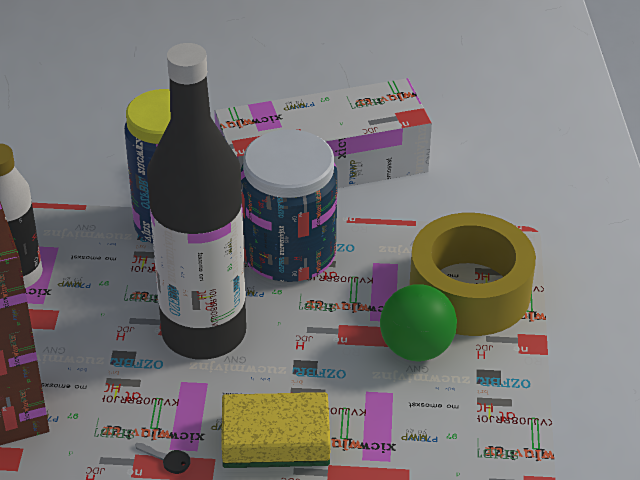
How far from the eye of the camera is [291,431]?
1.262 metres

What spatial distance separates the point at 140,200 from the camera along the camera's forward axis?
142.7 cm

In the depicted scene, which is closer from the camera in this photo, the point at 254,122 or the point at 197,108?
the point at 197,108

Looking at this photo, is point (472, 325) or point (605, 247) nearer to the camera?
point (472, 325)

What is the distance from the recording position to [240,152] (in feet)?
4.808

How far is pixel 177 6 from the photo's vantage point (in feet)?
5.746

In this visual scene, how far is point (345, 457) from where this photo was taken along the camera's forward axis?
4.198ft

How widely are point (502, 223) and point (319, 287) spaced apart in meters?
0.177

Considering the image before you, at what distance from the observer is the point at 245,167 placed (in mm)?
1367

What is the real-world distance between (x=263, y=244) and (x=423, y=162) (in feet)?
0.721

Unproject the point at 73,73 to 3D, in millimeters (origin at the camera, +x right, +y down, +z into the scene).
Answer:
(-264, -178, 1659)

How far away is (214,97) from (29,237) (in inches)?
12.57

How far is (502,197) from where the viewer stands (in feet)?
4.980

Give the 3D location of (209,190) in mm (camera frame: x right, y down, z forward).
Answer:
(-88, -39, 1231)

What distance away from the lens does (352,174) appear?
59.76 inches

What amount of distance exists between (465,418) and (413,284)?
0.472 feet

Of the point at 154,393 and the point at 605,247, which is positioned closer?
the point at 154,393

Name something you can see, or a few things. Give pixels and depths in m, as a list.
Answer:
- box [350, 124]: 1.497 m
- key [168, 459]: 1.272 m
